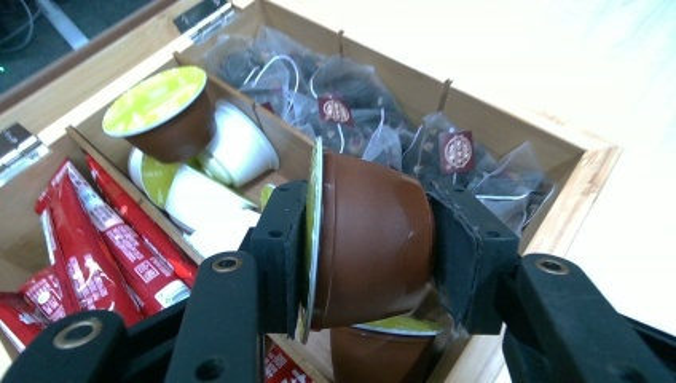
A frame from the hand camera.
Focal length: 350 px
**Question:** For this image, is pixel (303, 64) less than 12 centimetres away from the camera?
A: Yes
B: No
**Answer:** B

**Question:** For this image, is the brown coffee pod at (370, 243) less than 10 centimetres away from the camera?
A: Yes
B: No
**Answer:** A

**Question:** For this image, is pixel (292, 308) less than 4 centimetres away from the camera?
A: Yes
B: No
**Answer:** B

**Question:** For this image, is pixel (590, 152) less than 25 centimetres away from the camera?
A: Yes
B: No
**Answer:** A

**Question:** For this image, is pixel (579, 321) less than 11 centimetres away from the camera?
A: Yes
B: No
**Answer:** A

